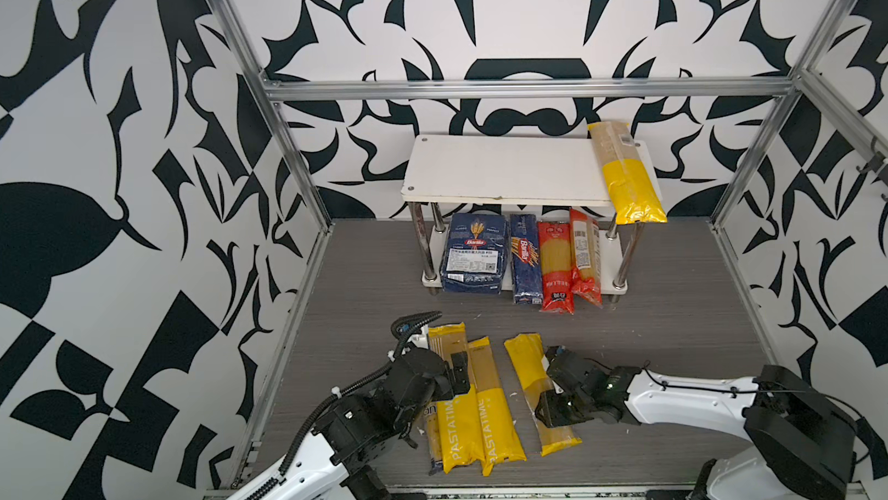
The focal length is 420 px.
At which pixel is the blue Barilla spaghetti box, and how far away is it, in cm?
(524, 233), 106.6 cm
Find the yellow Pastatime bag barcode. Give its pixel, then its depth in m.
(632, 190), 0.772 m
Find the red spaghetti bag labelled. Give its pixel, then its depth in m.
(584, 235), 1.053 m
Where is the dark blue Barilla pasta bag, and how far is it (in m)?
(473, 244), 0.996 m
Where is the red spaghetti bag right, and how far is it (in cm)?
(556, 264), 101.6 cm
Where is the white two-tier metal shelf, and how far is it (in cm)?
(434, 190), 80.4 cm
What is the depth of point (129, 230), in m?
0.62
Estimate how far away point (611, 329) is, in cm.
100.8
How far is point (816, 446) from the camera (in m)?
0.45
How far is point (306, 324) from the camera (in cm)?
103.1
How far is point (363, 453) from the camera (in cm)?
51.0
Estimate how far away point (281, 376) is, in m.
0.95
